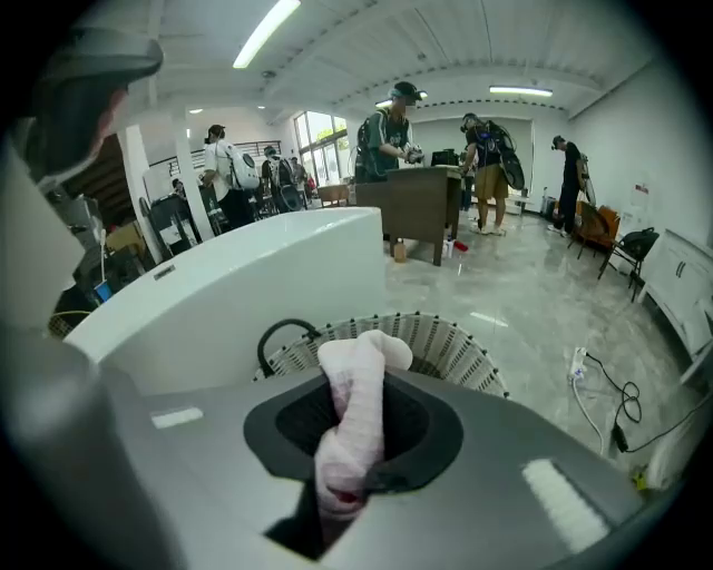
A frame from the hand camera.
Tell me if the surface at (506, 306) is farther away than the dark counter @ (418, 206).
no

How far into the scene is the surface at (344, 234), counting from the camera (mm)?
423

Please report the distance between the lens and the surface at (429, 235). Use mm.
1240

